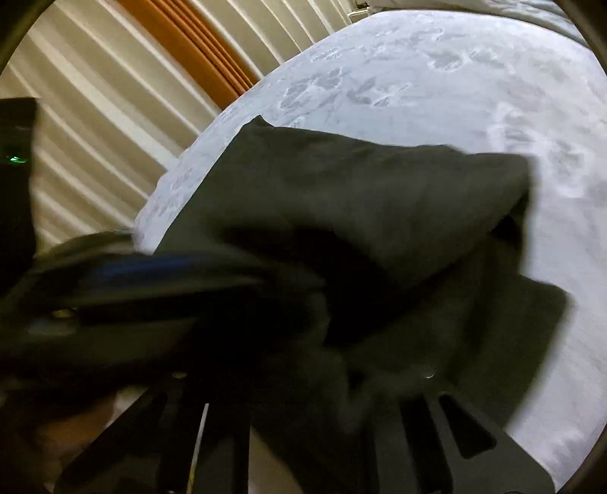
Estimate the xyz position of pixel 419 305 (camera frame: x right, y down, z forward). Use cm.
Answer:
(5.8, 2.9, 10.5)

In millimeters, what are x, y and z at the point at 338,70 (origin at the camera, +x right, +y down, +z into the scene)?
(60, -312, 319)

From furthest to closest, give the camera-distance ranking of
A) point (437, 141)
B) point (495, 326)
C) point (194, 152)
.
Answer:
point (194, 152) > point (437, 141) > point (495, 326)

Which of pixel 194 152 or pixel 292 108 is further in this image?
pixel 194 152

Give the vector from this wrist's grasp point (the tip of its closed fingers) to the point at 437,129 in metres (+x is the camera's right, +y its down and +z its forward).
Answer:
(0.113, -0.137, 0.027)

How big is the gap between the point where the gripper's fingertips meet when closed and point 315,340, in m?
0.021

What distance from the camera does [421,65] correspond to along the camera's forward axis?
219 mm

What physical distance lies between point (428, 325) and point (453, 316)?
0.53 inches

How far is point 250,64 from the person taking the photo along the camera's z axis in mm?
1000

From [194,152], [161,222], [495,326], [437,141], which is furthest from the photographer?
[194,152]

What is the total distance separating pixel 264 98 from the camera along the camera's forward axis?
0.407 metres

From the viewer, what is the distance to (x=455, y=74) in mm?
180

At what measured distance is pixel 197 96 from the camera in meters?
0.948

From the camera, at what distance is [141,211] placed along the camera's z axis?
0.487 meters

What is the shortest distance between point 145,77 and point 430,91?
120.4 cm

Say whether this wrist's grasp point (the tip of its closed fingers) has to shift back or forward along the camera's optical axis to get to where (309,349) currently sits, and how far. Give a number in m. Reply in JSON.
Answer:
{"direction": "back", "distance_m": 0.021}

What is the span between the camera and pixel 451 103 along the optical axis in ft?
0.530

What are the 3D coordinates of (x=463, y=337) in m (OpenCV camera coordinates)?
(0.076, 0.043, 0.086)

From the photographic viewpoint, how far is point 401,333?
0.102 meters

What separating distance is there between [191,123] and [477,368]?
132.8 centimetres

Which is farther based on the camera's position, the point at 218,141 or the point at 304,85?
the point at 218,141

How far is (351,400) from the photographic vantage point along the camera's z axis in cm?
8.9

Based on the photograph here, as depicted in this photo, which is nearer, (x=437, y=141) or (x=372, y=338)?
(x=372, y=338)

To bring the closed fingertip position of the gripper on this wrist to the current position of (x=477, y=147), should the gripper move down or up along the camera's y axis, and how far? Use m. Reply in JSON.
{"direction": "up", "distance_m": 0.113}

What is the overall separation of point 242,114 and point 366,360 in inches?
18.92

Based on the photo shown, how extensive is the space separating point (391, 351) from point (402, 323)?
15mm

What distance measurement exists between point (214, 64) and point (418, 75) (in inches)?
45.95
